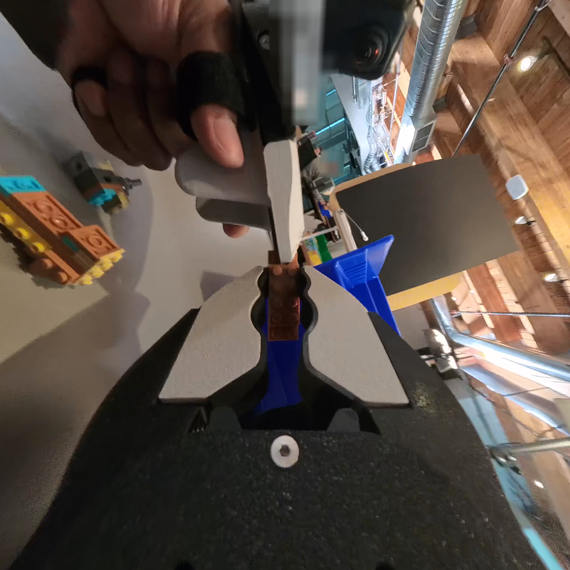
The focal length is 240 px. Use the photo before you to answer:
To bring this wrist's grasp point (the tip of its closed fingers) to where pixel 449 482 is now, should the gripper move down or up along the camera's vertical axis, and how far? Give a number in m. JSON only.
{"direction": "down", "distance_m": 0.049}

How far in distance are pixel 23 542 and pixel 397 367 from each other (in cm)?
14.5

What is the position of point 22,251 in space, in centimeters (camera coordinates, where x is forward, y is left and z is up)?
(11.4, 12.6, 1.6)

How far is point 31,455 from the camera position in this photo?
0.311 feet

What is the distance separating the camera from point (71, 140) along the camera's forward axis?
0.521 feet

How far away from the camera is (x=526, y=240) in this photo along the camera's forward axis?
357.2 cm

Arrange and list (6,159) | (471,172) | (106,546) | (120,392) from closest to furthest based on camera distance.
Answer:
(106,546)
(120,392)
(6,159)
(471,172)

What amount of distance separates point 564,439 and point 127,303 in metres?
0.84

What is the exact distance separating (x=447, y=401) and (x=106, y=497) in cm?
7.9

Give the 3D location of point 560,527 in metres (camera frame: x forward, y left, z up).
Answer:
(4.576, -5.263, -4.638)

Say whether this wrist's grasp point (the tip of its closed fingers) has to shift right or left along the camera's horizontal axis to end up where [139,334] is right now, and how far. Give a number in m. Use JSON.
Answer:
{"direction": "left", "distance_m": 0.094}

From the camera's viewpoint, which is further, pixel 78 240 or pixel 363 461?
pixel 78 240

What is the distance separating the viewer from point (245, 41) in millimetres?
105

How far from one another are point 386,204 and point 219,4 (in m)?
0.57

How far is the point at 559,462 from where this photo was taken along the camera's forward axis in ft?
13.75

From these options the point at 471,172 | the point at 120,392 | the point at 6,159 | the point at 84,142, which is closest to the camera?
the point at 120,392

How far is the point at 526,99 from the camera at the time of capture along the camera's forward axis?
2.78 m

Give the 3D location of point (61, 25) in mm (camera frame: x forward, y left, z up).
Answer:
(108, 102, 118)

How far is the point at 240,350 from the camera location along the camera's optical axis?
77 mm

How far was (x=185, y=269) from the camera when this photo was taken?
22.1 centimetres

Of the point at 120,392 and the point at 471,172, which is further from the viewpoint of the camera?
the point at 471,172

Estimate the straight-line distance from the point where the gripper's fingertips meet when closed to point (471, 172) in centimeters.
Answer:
75.5

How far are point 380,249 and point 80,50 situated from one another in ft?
0.75

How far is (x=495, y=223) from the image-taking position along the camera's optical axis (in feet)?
2.05

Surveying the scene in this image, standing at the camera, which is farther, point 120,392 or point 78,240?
point 78,240

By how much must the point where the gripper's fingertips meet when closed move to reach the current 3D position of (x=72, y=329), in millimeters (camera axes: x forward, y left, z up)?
(-22, 108, -32)

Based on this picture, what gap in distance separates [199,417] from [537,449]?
2.610ft
